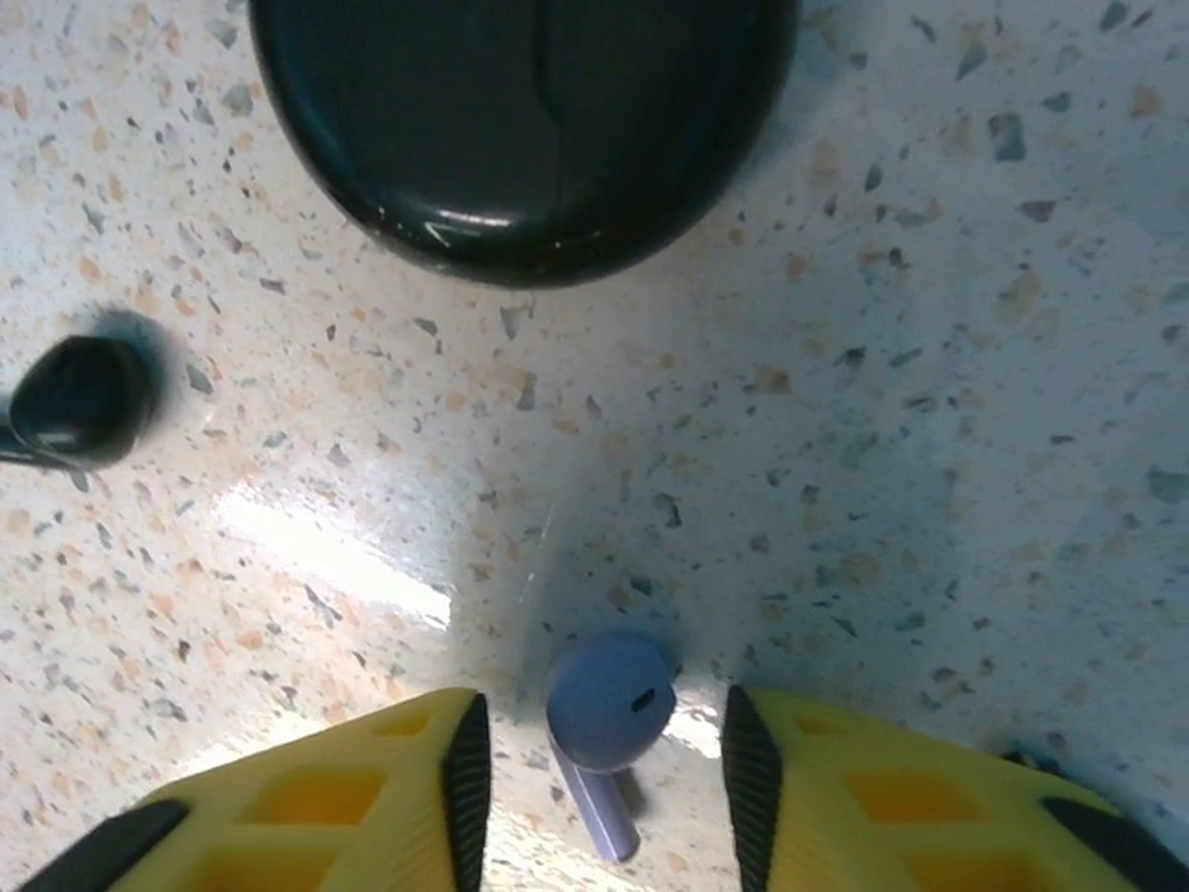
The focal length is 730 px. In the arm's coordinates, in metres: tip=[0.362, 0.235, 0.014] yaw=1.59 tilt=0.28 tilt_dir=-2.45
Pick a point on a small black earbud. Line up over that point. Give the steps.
Small black earbud: pixel (75, 400)
Where the gripper would land: (608, 723)
Gap right in the picture ≈ -0.064 m
Gap up in the picture ≈ 0.042 m
Picture right, in the arm's axes = (cos(yaw), sin(yaw)) = (cos(1.59), sin(1.59)) = (-0.019, 1.000)
Picture up, in the arm's axes = (-sin(yaw), cos(yaw)) = (-1.000, -0.019)
Move = gap right × picture right + gap up × picture up = -0.064 × (-0.019, 1.000) + 0.042 × (-1.000, -0.019) = (-0.041, -0.065) m
Goal = tip + move = (0.362, 0.235) + (-0.041, -0.065) = (0.321, 0.170) m
Length of the move = √((-0.041)² + (-0.065)²) = 0.077 m
Already lined up (within 0.02 m)? 0.077 ≥ 0.02, so no
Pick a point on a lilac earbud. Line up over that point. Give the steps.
Lilac earbud: pixel (610, 703)
Where the gripper would land: (608, 723)
Gap right in the picture ≈ 0.002 m
Gap up in the picture ≈ 0.007 m
Picture right, in the arm's axes = (cos(yaw), sin(yaw)) = (cos(1.59), sin(1.59)) = (-0.019, 1.000)
Picture up, in the arm's axes = (-sin(yaw), cos(yaw)) = (-1.000, -0.019)
Move = gap right × picture right + gap up × picture up = 0.002 × (-0.019, 1.000) + 0.007 × (-1.000, -0.019) = (-0.007, 0.002) m
Goal = tip + move = (0.362, 0.235) + (-0.007, 0.002) = (0.355, 0.237) m
Length of the move = √((-0.007)² + 0.002²) = 0.007 m
Already lined up (within 0.02 m)? 0.007 < 0.02, so yes
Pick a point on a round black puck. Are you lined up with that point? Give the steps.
Round black puck: pixel (521, 112)
Where the gripper would land: (608, 723)
Gap right in the picture ≈ -0.004 m
Gap up in the picture ≈ 0.069 m
Picture right, in the arm's axes = (cos(yaw), sin(yaw)) = (cos(1.59), sin(1.59)) = (-0.019, 1.000)
Picture up, in the arm's axes = (-sin(yaw), cos(yaw)) = (-1.000, -0.019)
Move = gap right × picture right + gap up × picture up = -0.004 × (-0.019, 1.000) + 0.069 × (-1.000, -0.019) = (-0.069, -0.005) m
Goal = tip + move = (0.362, 0.235) + (-0.069, -0.005) = (0.293, 0.230) m
Length of the move = √((-0.069)² + (-0.005)²) = 0.069 m
Lined up (within 0.02 m)? 0.069 ≥ 0.02, so no
